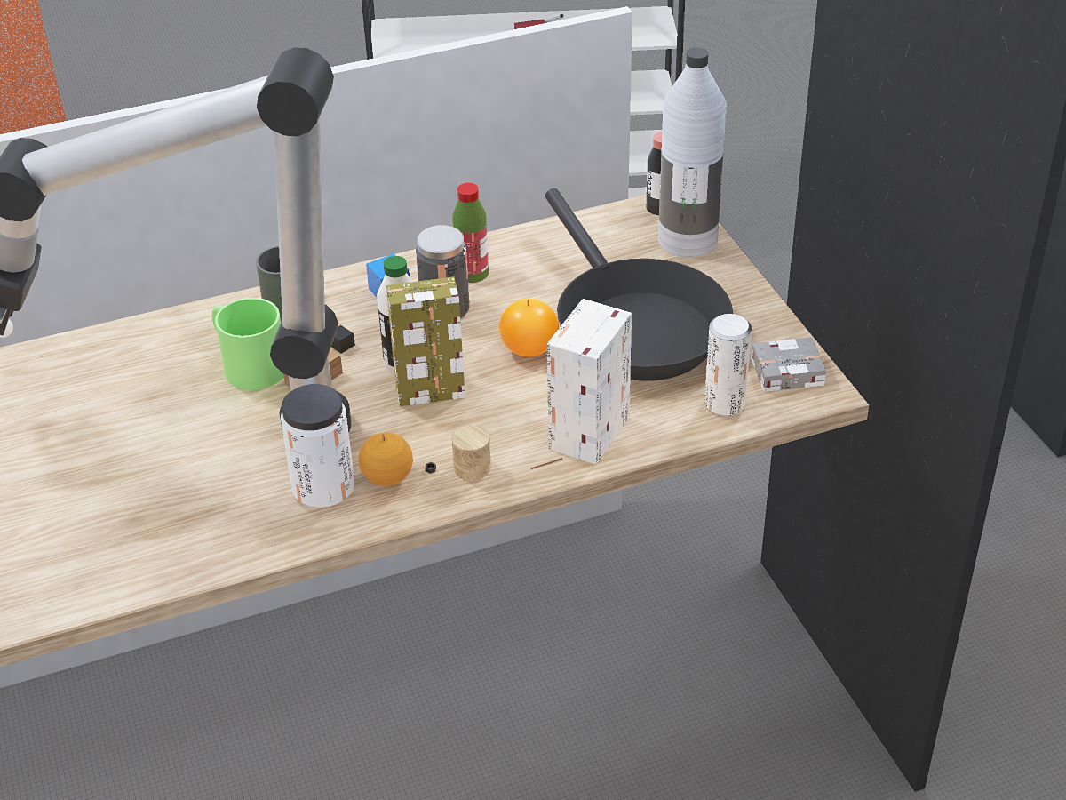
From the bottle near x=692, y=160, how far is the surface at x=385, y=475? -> 0.65 m
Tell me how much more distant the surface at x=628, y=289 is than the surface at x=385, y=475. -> 0.32 m
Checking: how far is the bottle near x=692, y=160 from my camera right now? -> 2.32 m
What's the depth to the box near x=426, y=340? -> 2.13 m
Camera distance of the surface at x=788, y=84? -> 4.62 m
